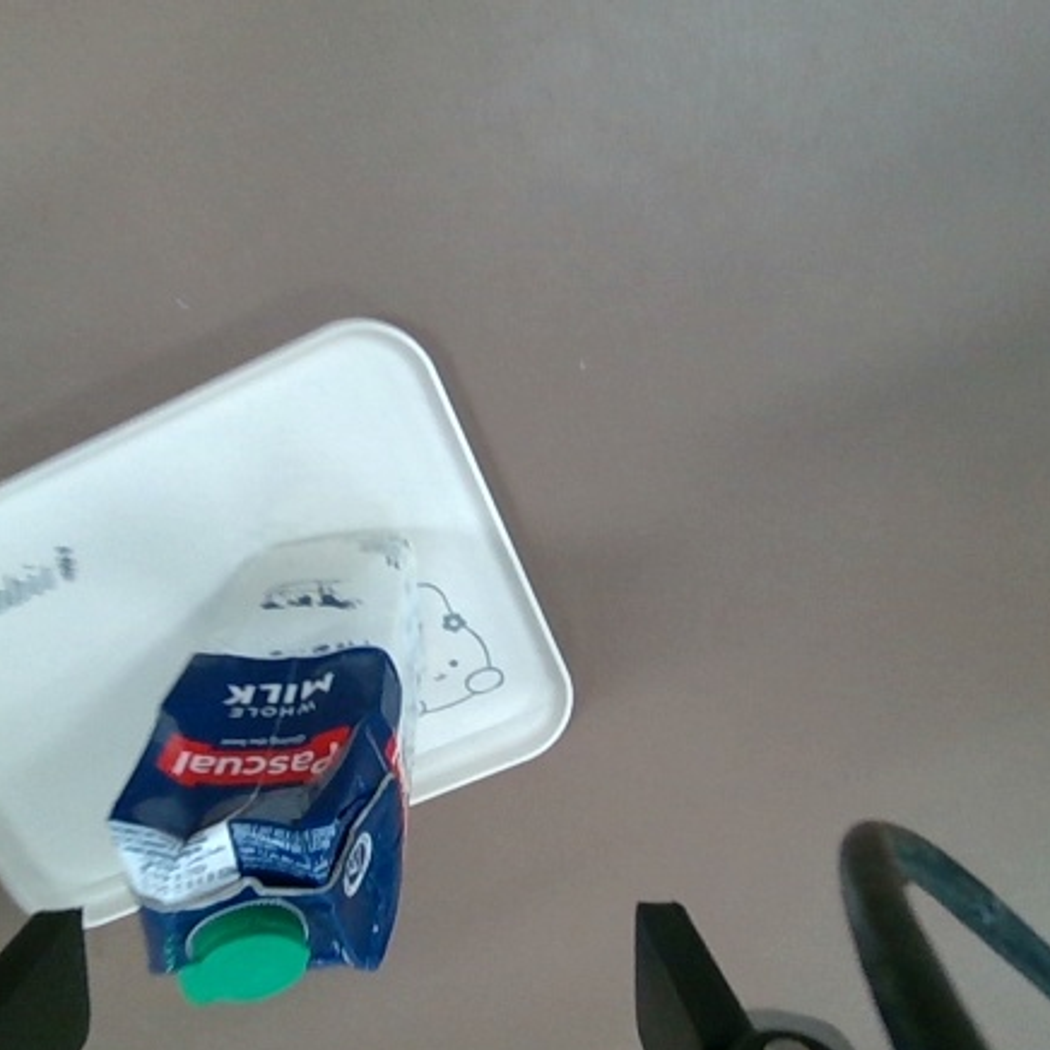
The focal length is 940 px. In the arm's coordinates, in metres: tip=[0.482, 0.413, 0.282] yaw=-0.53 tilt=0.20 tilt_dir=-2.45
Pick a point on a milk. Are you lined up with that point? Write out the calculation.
Milk: at (278, 807)
Where the gripper would land: (432, 535)
Offset right in the picture ≈ -0.033 m
Offset up in the picture ≈ -0.025 m
Picture right, in the arm's axes = (cos(yaw), sin(yaw)) = (cos(-0.53), sin(-0.53)) = (0.863, -0.506)
Picture up, in the arm's axes = (-sin(yaw), cos(yaw)) = (0.506, 0.863)
Move = offset right · picture right + offset up · picture up = -0.033 · (0.863, -0.506) + (-0.025) · (0.506, 0.863) = (-0.041, -0.005) m
Goal = tip + move = (0.482, 0.413) + (-0.041, -0.005) = (0.441, 0.408) m
Distance to move = √((-0.041)² + (-0.005)²) = 0.041 m
Lined up (within 0.02 m)? 0.041 ≥ 0.02, so no
